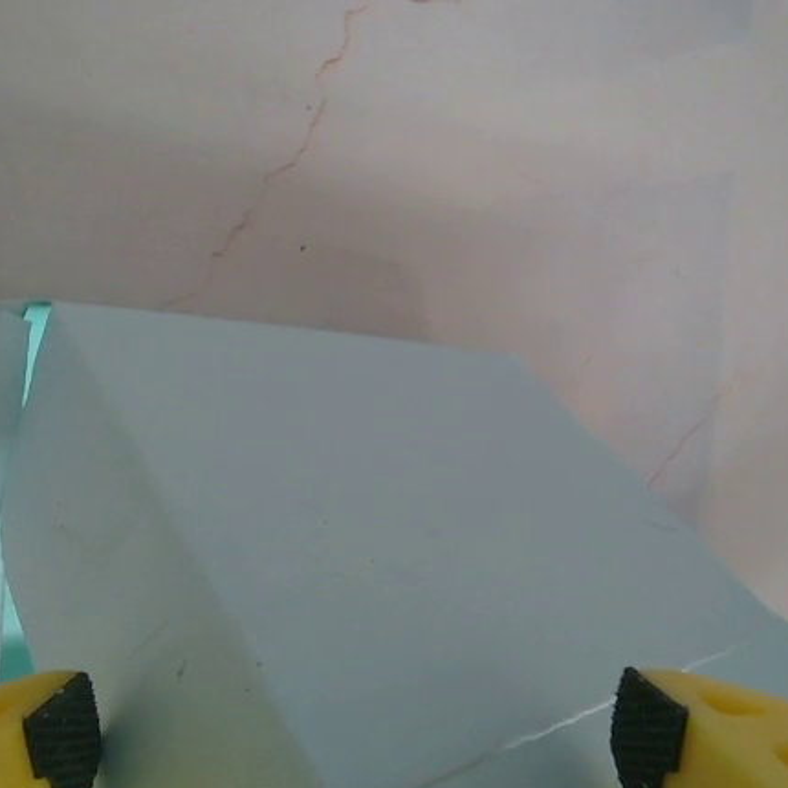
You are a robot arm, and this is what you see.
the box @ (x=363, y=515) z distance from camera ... 5.2 inches
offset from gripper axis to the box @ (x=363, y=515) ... right: 0.1 inches and up: 0.1 inches
